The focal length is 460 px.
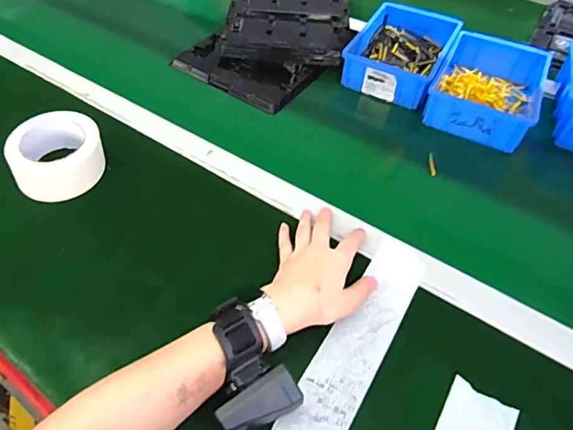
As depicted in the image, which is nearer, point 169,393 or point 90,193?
point 169,393

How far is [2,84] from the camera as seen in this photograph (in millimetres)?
610

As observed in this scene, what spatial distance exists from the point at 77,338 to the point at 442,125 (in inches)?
21.37

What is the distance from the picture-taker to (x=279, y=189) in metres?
0.593

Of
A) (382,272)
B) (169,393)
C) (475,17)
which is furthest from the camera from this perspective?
(475,17)

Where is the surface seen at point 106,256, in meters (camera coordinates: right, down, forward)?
(-0.199, 0.045, 0.501)

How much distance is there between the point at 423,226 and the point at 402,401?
0.444 meters

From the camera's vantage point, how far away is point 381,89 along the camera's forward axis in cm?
72.2

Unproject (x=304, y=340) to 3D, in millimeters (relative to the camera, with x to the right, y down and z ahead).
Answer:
(14, 115, 477)

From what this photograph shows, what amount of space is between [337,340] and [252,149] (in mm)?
515

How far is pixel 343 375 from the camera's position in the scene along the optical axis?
46.7cm

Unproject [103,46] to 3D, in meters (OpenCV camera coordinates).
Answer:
(-0.472, -0.434, 1.090)

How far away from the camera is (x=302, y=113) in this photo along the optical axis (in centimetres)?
86.7

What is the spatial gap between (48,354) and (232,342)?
184 millimetres

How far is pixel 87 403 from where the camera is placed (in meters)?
0.363

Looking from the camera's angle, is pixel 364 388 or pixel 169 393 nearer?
pixel 169 393

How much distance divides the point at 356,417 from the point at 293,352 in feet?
0.236

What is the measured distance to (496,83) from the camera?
78.5 centimetres

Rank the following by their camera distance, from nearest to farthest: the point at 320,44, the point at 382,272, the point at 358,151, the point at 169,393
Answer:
the point at 169,393 → the point at 382,272 → the point at 320,44 → the point at 358,151

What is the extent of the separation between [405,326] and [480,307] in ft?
0.326

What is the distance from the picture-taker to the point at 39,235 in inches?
19.90

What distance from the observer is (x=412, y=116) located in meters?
0.743

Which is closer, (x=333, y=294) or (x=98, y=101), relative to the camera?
(x=333, y=294)
